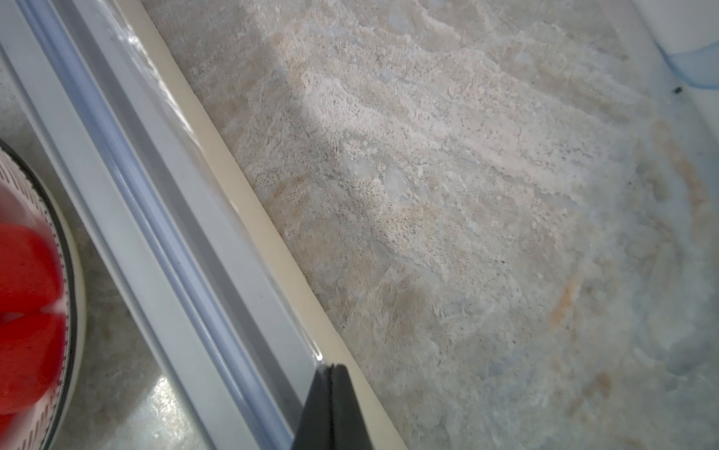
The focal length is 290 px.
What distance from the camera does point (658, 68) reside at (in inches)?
7.62

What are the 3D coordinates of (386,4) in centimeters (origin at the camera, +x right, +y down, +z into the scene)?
(1.5, -12.5, 17.2)

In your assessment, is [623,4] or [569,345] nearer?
[569,345]

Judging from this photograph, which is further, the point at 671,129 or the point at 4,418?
the point at 671,129

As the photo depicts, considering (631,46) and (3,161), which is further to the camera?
(631,46)

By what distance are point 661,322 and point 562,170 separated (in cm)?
9.3

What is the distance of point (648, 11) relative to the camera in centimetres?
19.4

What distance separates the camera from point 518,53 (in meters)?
0.175

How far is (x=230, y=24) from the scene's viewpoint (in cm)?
16.5

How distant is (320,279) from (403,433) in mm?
89

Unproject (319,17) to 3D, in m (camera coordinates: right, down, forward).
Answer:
(-0.025, -0.117, 0.168)

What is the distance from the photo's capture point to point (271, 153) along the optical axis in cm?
16.2

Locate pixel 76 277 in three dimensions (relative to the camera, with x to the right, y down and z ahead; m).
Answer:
(-0.124, 0.021, 0.117)

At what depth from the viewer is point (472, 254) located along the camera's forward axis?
0.546 ft

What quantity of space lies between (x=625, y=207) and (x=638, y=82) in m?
0.070

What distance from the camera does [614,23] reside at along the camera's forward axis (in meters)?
0.185

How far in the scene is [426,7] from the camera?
6.81 inches

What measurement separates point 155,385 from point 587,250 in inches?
9.79

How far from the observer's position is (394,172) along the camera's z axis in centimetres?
16.6

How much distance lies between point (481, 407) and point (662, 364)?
100 mm

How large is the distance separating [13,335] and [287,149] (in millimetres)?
152
